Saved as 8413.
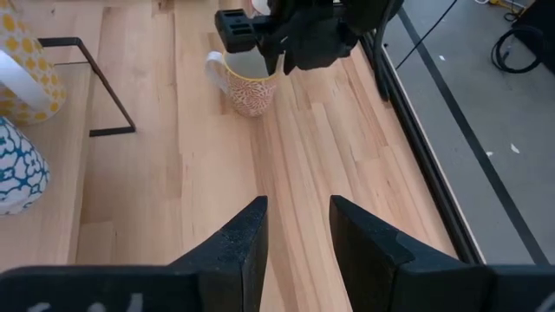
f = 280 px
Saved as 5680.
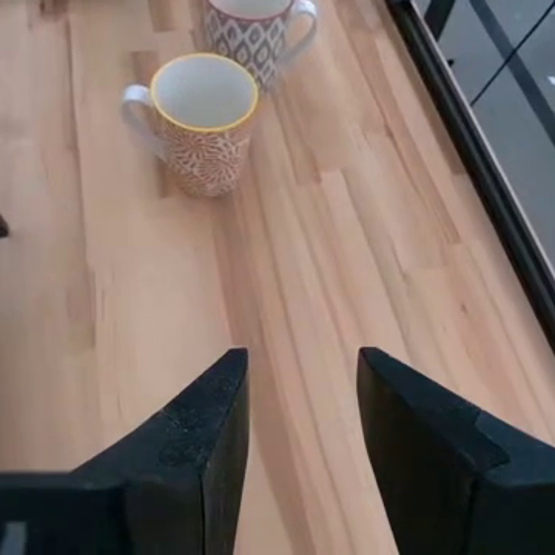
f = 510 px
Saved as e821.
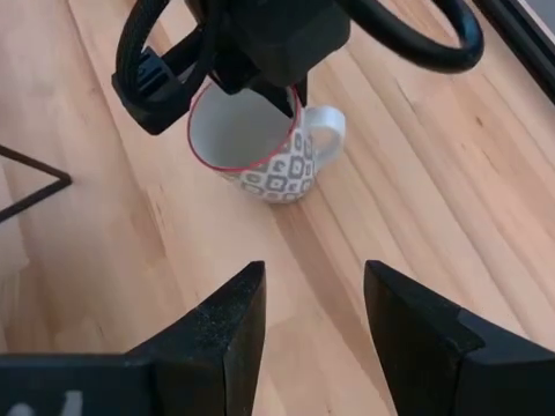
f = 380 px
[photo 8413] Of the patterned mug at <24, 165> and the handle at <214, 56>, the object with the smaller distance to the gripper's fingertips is the patterned mug.
